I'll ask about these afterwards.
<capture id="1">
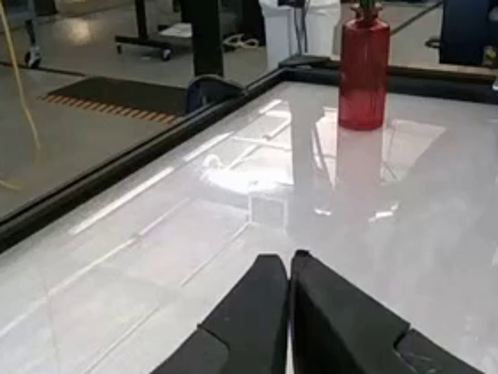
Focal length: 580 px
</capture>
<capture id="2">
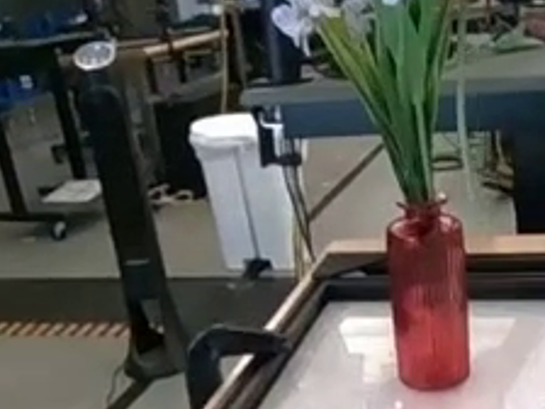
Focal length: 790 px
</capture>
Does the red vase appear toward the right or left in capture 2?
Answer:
right
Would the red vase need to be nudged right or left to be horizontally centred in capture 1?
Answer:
left
